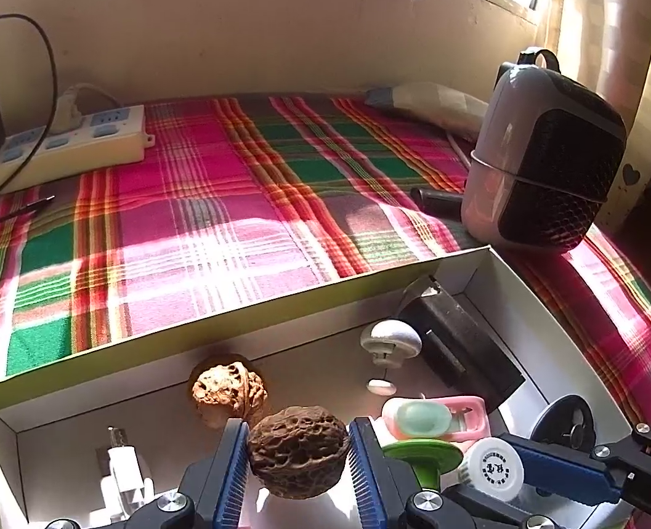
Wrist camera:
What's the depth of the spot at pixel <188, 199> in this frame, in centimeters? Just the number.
23.1
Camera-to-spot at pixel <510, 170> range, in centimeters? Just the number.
21.0
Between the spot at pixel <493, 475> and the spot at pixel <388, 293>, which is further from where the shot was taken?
spot at pixel <388, 293>
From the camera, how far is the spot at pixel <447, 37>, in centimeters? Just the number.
44.6
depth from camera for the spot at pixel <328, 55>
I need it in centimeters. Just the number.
41.8
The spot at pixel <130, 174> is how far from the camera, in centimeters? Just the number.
25.3
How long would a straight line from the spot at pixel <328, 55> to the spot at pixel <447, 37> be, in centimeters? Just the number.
17.9
